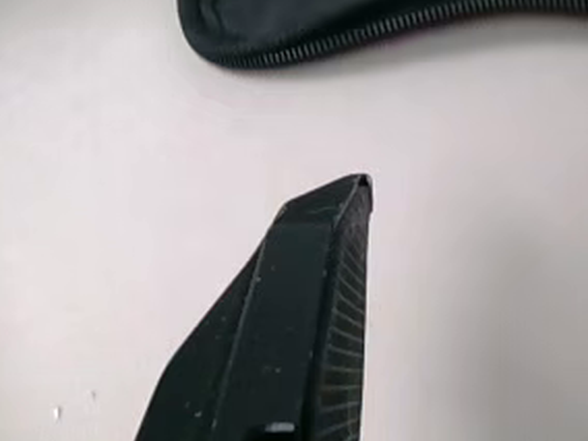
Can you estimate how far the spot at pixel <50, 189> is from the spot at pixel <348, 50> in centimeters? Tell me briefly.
About 8.7 cm, straight-line.
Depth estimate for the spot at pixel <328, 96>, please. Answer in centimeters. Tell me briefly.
The spot at pixel <328, 96> sits about 20.7 cm away.
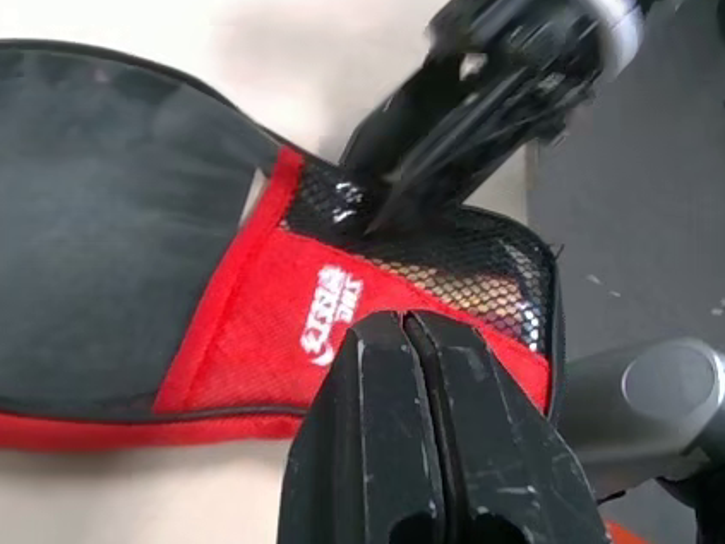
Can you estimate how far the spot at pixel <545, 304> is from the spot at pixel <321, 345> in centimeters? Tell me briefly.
About 8.7 cm, straight-line.
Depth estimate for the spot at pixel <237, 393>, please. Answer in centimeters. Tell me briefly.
The spot at pixel <237, 393> sits about 20.3 cm away.
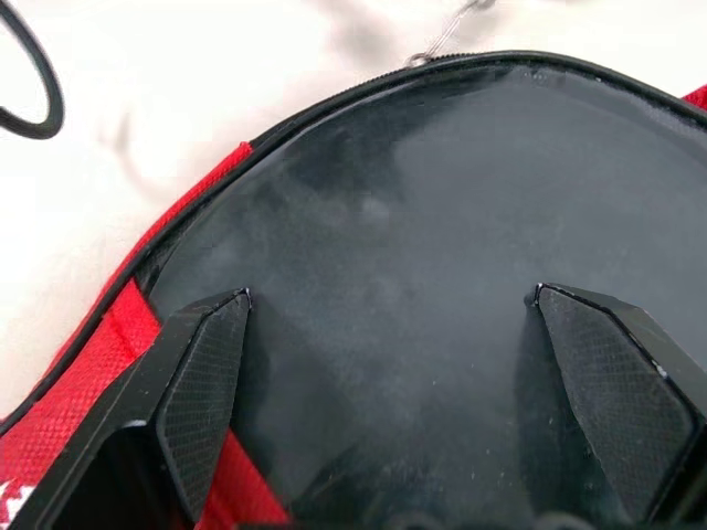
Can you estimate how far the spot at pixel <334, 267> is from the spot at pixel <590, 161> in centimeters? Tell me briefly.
About 7.8 cm, straight-line.
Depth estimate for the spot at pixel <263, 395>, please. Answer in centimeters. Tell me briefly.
The spot at pixel <263, 395> sits about 9.4 cm away.
